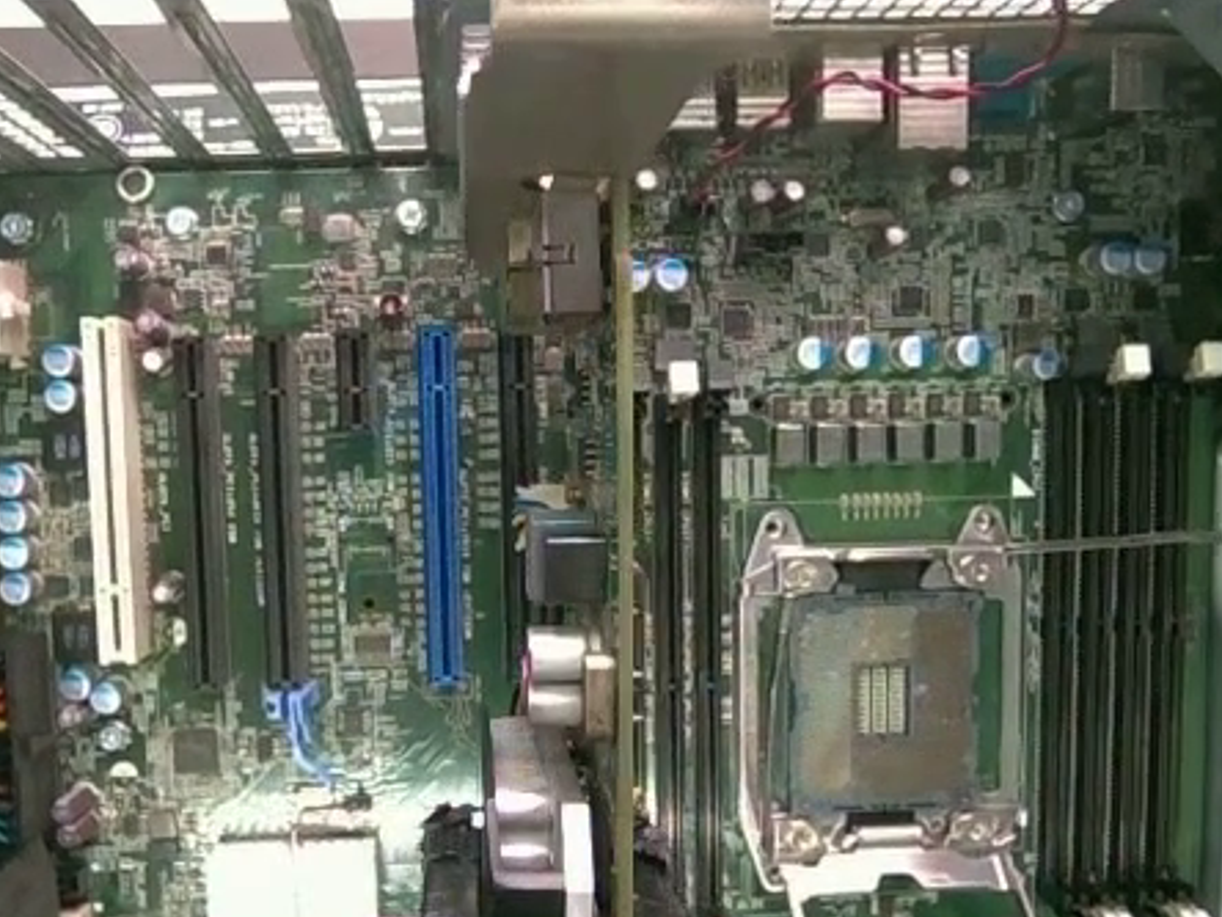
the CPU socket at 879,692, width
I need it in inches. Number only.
3.0
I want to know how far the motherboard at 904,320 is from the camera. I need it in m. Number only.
0.281
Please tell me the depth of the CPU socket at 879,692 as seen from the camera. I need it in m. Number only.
0.287
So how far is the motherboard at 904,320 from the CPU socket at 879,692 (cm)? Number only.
9.8
